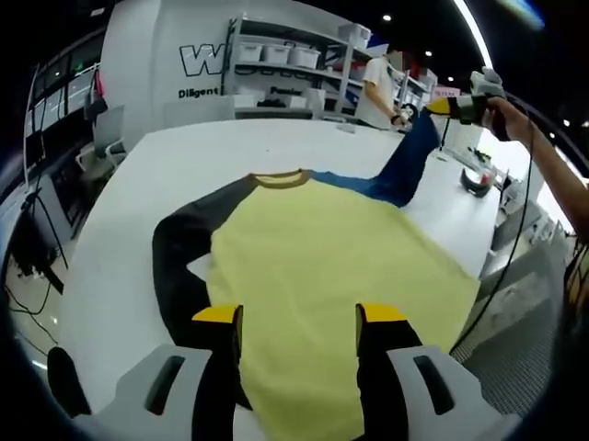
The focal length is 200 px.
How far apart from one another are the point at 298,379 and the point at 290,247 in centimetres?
16.3

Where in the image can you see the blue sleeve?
(405, 161)

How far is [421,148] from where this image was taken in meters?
0.316

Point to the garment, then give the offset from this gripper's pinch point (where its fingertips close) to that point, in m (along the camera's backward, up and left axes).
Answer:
(331, 266), offset (-0.112, -0.008, -0.044)

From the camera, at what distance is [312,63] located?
1746 mm

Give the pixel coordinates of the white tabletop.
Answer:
(120, 240)

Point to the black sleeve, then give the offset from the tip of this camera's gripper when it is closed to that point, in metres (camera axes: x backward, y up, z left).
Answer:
(176,266), offset (-0.057, -0.002, 0.133)

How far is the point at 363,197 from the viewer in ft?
1.268

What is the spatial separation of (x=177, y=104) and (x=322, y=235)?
1.104 m

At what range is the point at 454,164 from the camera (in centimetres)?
109.7

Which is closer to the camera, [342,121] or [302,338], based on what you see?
[302,338]

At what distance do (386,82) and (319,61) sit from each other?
1.826 metres

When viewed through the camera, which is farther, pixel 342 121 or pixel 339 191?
pixel 342 121

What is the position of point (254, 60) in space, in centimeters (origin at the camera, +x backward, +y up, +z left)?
(-154.4, 173.3, 47.8)

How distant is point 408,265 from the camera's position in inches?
9.89

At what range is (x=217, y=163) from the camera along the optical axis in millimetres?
445

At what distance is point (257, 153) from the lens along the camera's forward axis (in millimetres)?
523

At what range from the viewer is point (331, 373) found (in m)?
0.132

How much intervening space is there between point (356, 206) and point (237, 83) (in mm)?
2623

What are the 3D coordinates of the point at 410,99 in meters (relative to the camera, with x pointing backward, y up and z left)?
(-2.999, 2.519, -2.347)

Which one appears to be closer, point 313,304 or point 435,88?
point 313,304
